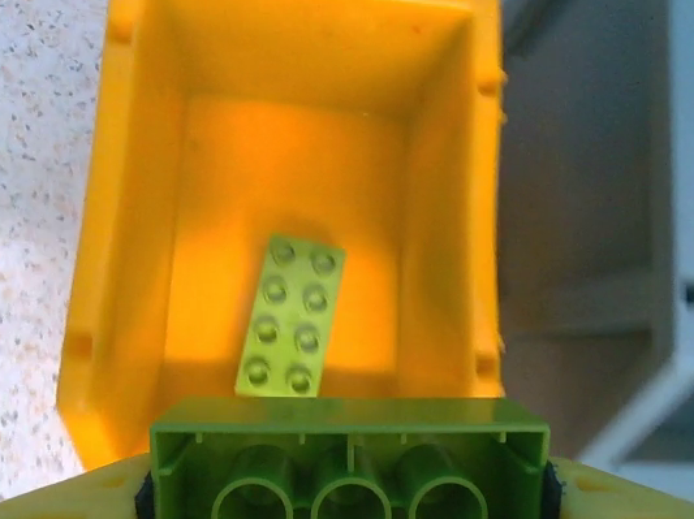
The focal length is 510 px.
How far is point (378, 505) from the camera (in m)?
0.078
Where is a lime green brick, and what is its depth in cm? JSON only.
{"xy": [349, 489], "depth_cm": 8.1}
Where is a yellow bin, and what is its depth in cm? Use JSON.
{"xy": [121, 249], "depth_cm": 14.3}
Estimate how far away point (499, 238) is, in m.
0.230
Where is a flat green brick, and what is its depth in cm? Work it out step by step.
Position in the image: (291, 314)
Edge pixels: (252, 312), (331, 329)
Apparent size = √((331 - 252)² + (329 - 312)²) = 81 px
Actual size ≈ 3.1 cm
Distance from the camera = focal length · actual size / apparent size = 510 · 3.1 / 81 = 19.5 cm
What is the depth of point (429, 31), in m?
0.170
